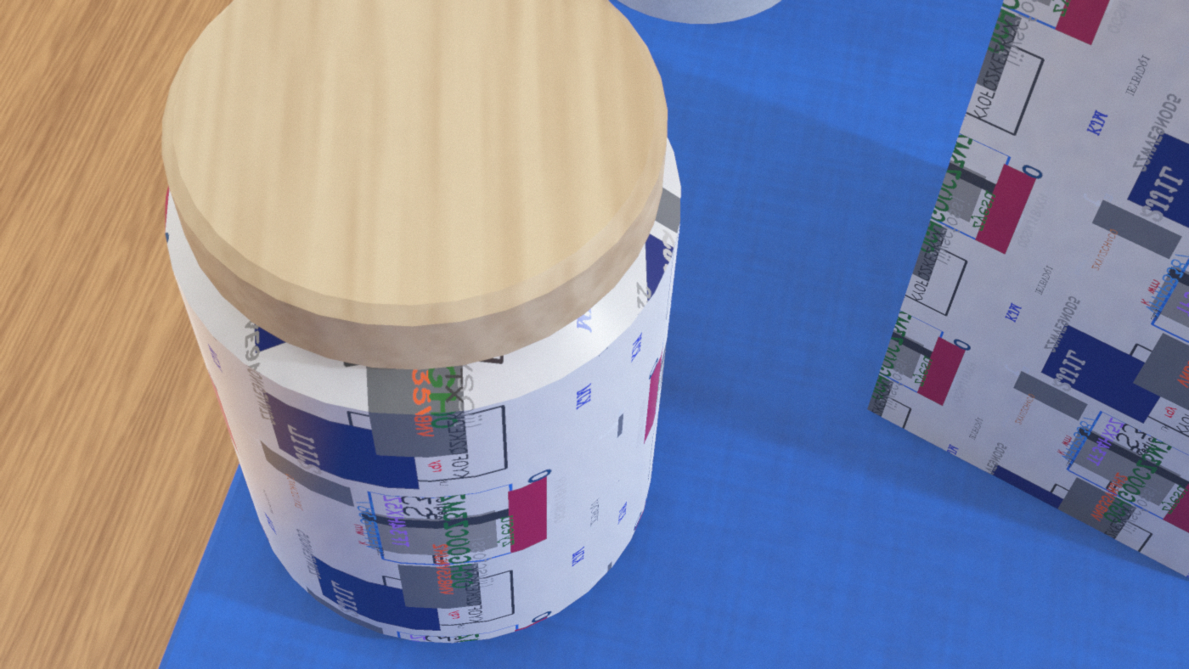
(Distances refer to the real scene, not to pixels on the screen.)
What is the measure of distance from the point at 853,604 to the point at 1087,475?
0.166ft

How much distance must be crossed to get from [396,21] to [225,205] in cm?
4.0

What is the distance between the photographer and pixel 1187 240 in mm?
246

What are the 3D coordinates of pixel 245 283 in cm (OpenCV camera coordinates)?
(-4.7, -0.7, 21.5)

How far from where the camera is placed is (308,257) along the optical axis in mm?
214

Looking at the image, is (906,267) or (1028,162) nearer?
(1028,162)

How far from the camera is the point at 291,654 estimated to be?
0.30 meters

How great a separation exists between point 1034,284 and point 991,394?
0.117ft

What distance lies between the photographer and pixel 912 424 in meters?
0.33

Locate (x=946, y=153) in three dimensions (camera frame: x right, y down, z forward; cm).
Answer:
(8.1, -4.2, 36.9)

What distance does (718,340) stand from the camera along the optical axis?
340mm

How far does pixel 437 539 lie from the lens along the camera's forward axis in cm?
25.9

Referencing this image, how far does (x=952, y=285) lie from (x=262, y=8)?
0.13m

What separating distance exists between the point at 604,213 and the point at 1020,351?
105mm

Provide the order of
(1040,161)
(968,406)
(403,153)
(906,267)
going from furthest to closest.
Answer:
1. (906,267)
2. (968,406)
3. (1040,161)
4. (403,153)

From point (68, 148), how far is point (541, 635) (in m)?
1.09

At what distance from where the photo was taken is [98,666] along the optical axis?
3.463 ft

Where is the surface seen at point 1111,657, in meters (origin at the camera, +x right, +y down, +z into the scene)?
(0.098, 0.061, 0.304)

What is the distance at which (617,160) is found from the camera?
0.736 ft

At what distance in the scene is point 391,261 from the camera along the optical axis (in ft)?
0.70

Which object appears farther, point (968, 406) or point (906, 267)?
point (906, 267)

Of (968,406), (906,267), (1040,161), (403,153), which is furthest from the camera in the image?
(906,267)
